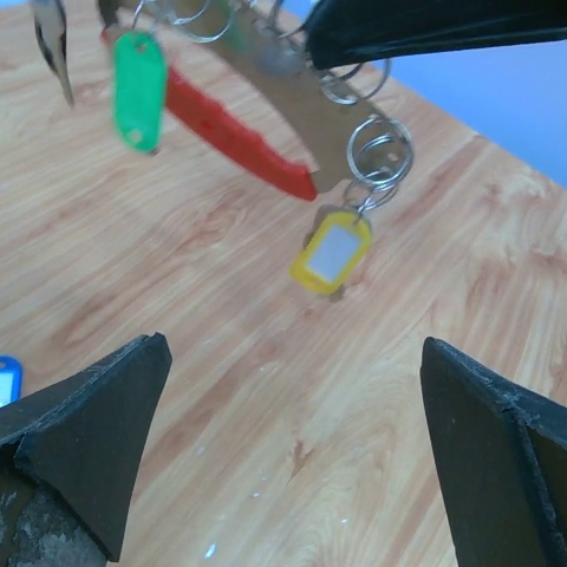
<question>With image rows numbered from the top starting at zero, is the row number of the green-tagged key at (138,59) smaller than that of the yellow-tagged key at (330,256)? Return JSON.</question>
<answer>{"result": "yes"}</answer>
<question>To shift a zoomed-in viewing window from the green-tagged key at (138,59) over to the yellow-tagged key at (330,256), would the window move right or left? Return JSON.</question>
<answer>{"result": "right"}</answer>
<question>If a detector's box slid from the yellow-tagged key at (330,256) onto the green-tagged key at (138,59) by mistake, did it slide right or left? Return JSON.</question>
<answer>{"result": "left"}</answer>
